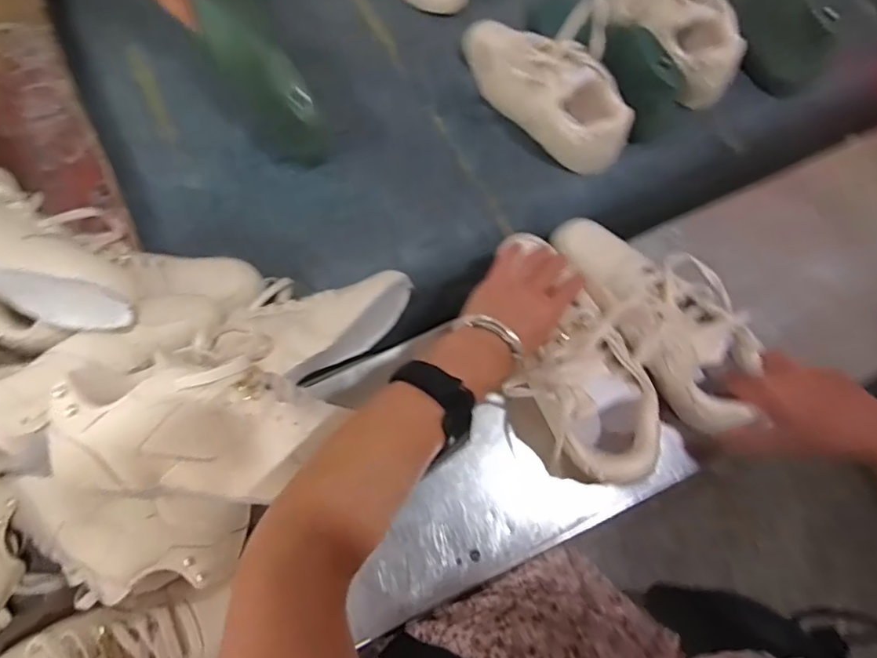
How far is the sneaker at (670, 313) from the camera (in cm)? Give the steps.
Opposite edges: (581, 218), (732, 430)
Actual size across the line of sight ~ 27.0 cm
Size in pixels = sqrt((732 - 581)**2 + (430 - 218)**2) = 260 px
Focal length ~ 530 px
Distance from the camera = focal length * actual size / size in pixels = 530 * 27.0 / 260 = 55.0 cm
